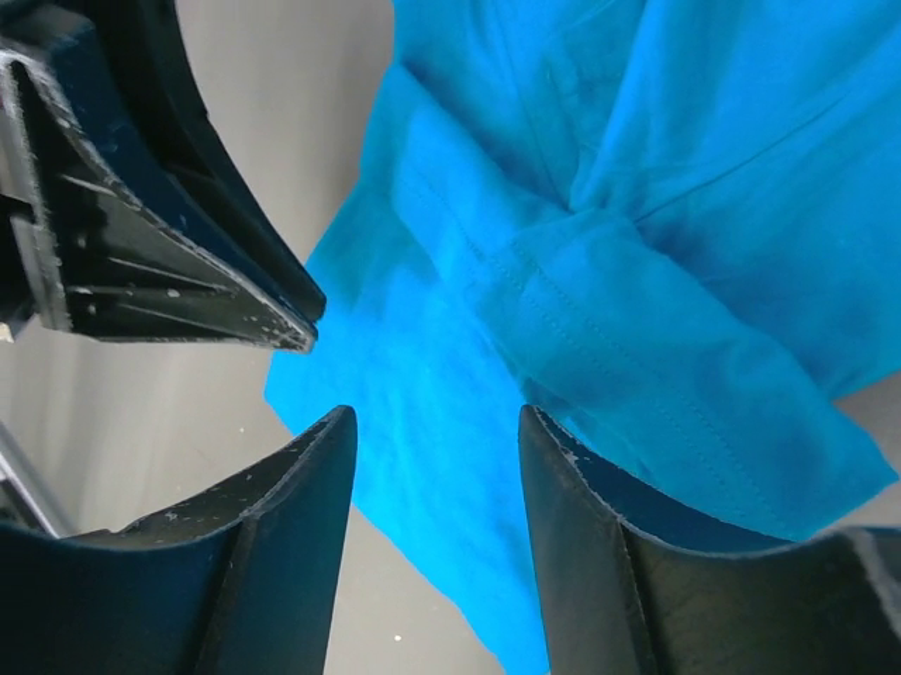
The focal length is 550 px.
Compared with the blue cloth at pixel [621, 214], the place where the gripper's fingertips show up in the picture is lower.
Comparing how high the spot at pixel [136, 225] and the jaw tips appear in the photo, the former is higher.
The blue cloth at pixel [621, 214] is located 8.7 centimeters from the end effector's fingertips.
